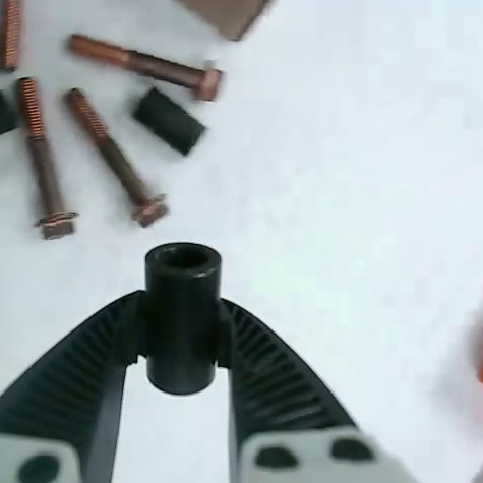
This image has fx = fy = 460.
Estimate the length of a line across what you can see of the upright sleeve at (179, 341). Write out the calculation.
Physical span ≈ 4.5 cm
Endpoints: (175, 395), (187, 243)
Span in the image = √((187 − 175)² + (395 − 243)²) = 152 px
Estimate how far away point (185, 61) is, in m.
0.23
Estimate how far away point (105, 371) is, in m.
0.10
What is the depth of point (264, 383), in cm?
9.8
